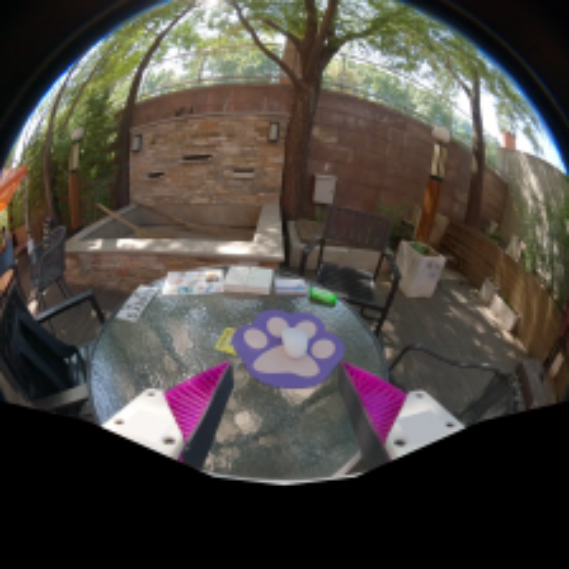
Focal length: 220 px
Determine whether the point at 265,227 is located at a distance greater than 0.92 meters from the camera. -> yes
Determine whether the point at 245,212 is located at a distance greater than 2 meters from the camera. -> yes
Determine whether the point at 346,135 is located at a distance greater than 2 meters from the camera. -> yes
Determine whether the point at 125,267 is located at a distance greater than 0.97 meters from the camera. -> yes
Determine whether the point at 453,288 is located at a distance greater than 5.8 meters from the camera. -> no
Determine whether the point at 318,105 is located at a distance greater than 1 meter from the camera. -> yes
